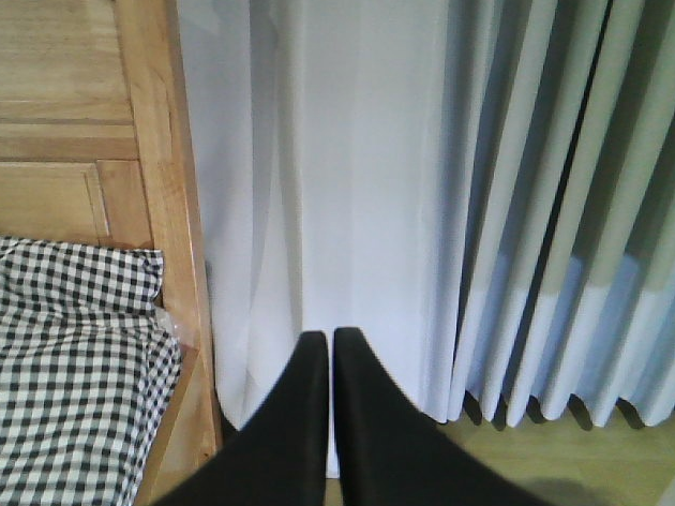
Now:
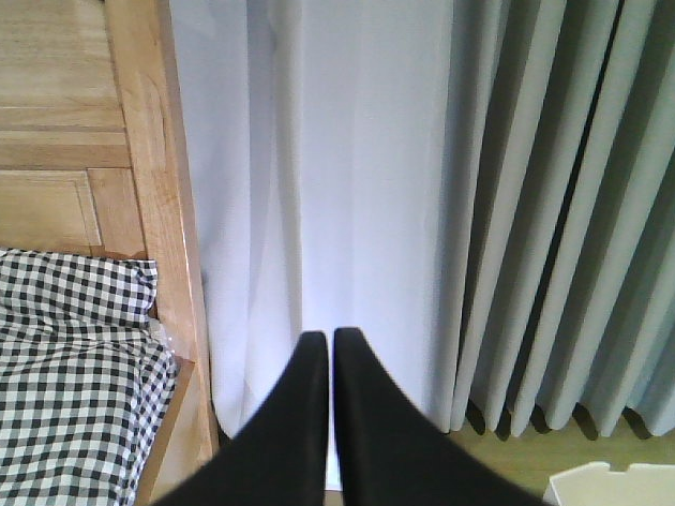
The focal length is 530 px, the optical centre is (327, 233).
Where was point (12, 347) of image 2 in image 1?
[24, 332]
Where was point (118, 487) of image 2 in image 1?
[127, 464]
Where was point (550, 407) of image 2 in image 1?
[545, 398]
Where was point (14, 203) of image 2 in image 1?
[25, 194]
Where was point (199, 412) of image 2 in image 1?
[203, 399]
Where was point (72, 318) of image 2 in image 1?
[81, 305]
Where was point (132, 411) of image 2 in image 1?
[140, 392]
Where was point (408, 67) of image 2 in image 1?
[406, 63]
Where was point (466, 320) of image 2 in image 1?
[463, 311]
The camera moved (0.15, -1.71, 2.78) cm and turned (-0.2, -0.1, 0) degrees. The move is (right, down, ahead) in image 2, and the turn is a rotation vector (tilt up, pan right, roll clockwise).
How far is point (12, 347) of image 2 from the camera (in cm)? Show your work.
In image 1: (24, 332)
Lens distortion: small
With the camera's turn undone = (24, 332) rotated by (0.2, 0.1, 0) degrees = (25, 330)
Shift in y = 330 − 347 = -17 px
Pixels from centre = 330 − 233 = 97 px
Depth = (focal length × move down − pixels from centre × move ahead) / shift = (530 × (-1.71) − 97 × 2.78) / (-17) = (-906.3 − 269.66) / (-17) = -1175.96 / (-17) = 69.2 cm
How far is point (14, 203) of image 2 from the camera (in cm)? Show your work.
In image 1: (25, 194)
Lens distortion: small
With the camera's turn undone = (25, 194) rotated by (0.2, 0.1, 0) degrees = (26, 192)
Shift in x = 26 − 14 = 12 px
Pixels from centre = 26 − 327 = -301 px
Depth = (focal length × move right − pixels from centre × move ahead) / shift = (530 × 0.15 − (-301) × 2.78) / 12 = (79.5 − (-836.78)) / 12 = 916.28 / 12 = 76.4 cm
